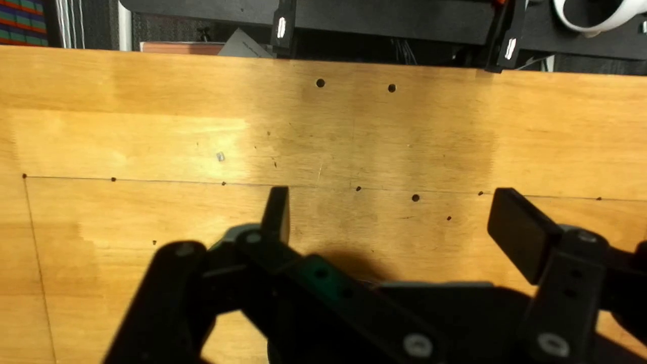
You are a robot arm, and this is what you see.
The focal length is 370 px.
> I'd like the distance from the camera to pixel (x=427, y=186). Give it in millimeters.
Roughly 474 millimeters from the viewpoint.
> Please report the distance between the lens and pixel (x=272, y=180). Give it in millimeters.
About 473 millimeters.
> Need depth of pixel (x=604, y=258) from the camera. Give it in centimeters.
Close to 10.6 centimeters.
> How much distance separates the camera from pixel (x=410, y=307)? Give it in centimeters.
That's 8.5 centimeters.
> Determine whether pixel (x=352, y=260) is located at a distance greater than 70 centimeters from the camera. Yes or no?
No.
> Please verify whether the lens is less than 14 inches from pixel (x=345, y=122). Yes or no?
No.
